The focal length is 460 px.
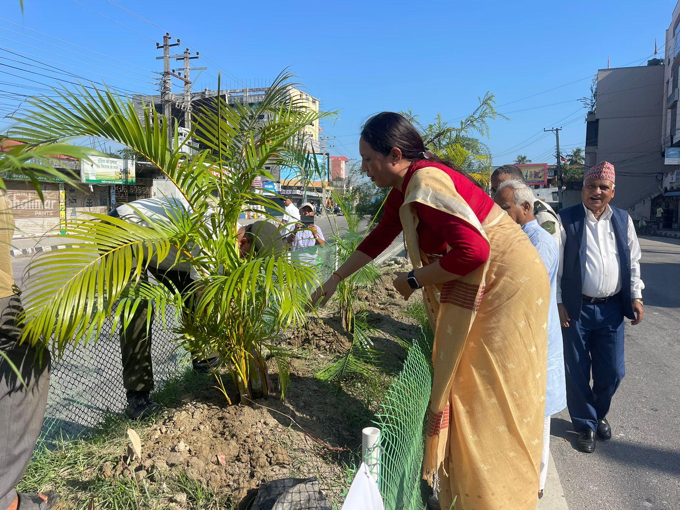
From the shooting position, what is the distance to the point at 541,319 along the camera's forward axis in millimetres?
2004

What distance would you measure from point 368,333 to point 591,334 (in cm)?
169

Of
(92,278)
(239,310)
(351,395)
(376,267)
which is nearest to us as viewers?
(92,278)

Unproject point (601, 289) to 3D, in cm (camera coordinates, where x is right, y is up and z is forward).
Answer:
(185, -24, 327)

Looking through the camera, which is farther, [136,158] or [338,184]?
[338,184]

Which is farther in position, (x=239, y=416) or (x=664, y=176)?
(x=664, y=176)

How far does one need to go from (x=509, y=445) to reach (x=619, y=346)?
6.17 feet

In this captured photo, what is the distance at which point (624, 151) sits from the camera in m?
44.9

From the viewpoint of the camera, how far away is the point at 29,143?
1.38 meters

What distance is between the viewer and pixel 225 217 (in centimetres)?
237

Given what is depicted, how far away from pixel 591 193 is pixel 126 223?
299cm

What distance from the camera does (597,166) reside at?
3.29 m

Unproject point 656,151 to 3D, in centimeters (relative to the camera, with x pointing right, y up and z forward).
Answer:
(2937, 961, 4297)

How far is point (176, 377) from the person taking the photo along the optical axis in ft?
11.1

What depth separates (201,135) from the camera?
8.87 ft

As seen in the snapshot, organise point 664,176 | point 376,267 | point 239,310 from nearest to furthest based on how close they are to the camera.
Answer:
point 239,310 → point 376,267 → point 664,176

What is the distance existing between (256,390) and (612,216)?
2.75 metres

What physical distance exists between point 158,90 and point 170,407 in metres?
22.8

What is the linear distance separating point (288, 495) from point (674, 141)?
38.6m

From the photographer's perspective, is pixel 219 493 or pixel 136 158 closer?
pixel 219 493

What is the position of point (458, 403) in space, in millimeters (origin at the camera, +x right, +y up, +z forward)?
(503, -630, 1962)

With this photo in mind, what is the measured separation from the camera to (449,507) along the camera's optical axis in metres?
2.05

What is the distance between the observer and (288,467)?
2191 mm
